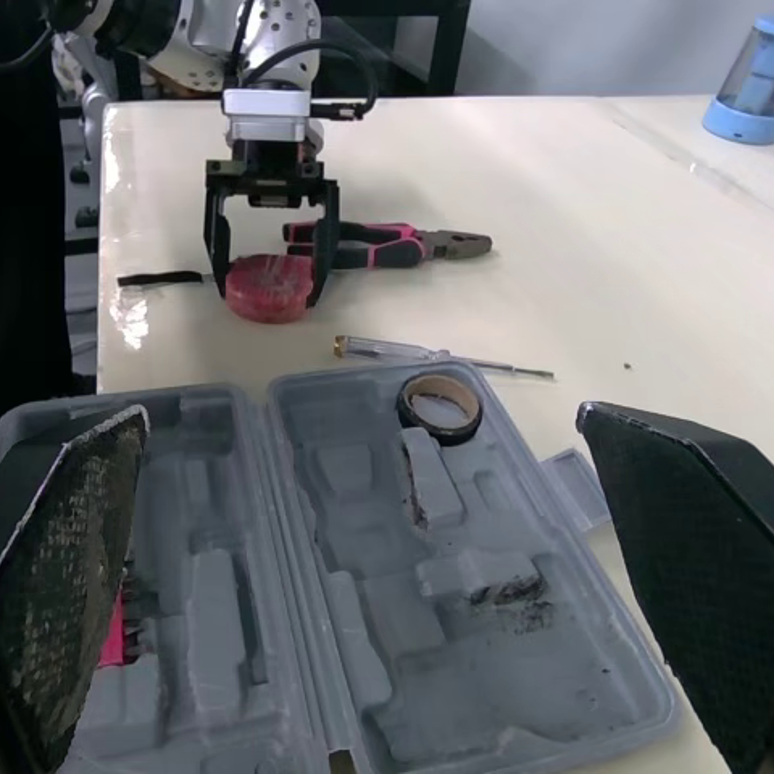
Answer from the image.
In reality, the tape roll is 43 mm wide.
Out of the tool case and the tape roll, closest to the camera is the tool case.
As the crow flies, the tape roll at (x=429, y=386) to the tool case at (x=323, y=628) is 151 mm.
